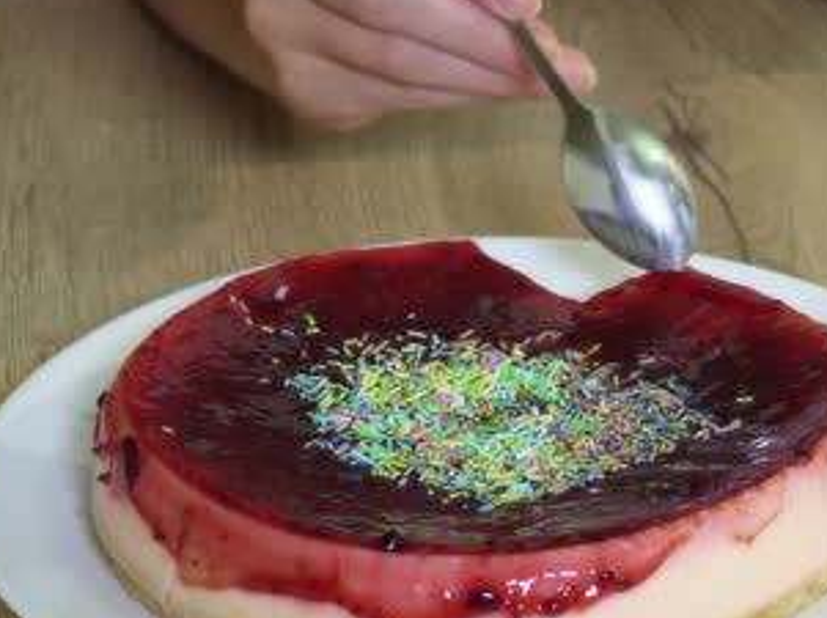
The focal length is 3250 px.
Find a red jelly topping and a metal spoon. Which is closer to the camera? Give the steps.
Red jelly topping: at (410, 534), depth ~ 70.2 cm
Metal spoon: at (619, 177), depth ~ 83.7 cm
Depths: 70.2 < 83.7
Closer to the camera: red jelly topping
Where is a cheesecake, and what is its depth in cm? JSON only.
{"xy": [482, 473], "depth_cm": 73.5}
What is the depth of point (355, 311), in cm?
80.3
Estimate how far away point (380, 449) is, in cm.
74.1
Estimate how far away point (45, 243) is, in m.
0.906
